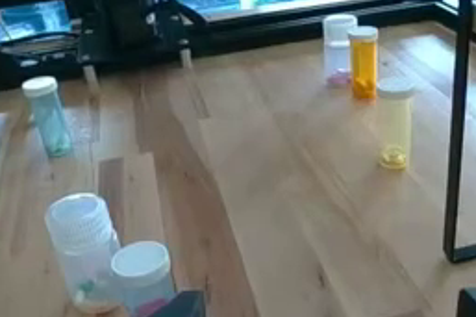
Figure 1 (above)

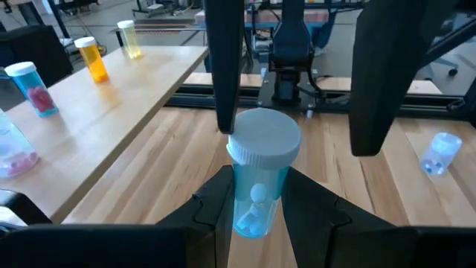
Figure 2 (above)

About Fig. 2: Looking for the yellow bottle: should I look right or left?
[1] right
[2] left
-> 2
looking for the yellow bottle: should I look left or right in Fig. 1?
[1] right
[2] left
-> 1
